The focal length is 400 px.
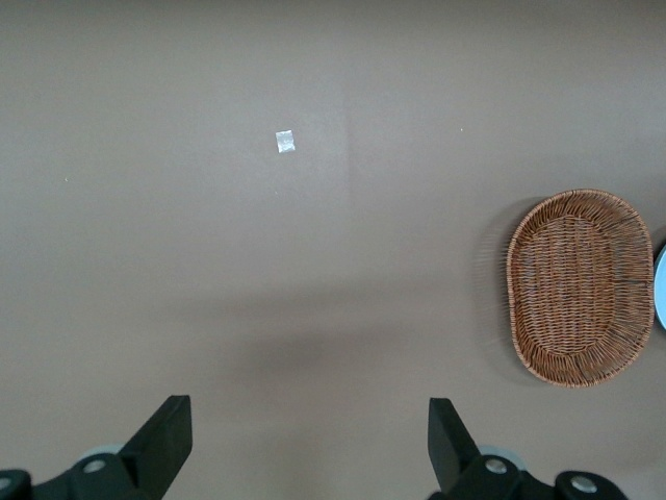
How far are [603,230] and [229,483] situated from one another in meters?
0.708

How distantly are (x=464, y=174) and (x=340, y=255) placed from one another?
22.2cm

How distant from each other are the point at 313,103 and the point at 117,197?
1.036 feet

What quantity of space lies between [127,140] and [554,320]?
2.295 ft

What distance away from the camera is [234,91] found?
22.60 inches

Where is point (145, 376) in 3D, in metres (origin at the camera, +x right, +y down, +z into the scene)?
(-0.292, 0.185, 0.614)

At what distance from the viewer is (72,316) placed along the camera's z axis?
23.52 inches

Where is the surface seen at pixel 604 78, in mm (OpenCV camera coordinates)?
(402, -265, 601)

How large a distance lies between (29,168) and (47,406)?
0.357m

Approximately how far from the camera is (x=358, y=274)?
612 millimetres

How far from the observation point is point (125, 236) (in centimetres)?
58.9

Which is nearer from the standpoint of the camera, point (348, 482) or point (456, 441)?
point (456, 441)

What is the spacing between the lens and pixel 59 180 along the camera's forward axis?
57.7cm

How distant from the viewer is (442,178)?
60.4 cm

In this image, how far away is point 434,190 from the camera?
0.605m

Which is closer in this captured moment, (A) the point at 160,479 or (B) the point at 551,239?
(A) the point at 160,479

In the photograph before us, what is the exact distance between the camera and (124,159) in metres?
0.577

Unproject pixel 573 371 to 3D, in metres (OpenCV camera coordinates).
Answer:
(0.369, 0.179, 0.622)

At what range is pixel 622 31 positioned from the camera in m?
0.597

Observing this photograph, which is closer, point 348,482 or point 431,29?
point 431,29

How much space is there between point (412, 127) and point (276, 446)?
53.4cm
